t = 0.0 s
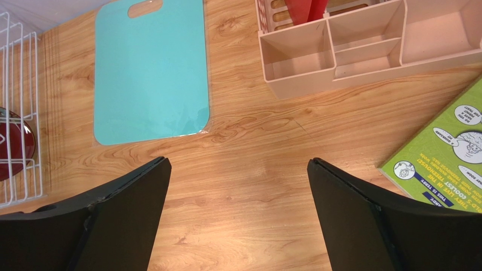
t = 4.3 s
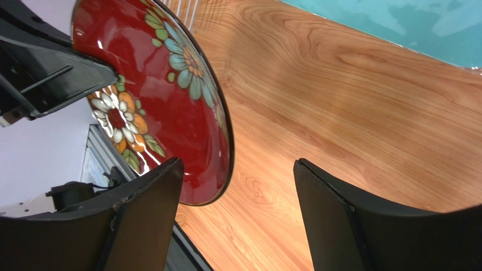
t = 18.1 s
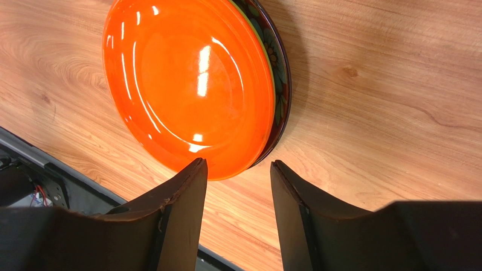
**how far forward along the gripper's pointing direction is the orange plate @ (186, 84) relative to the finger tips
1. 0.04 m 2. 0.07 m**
2

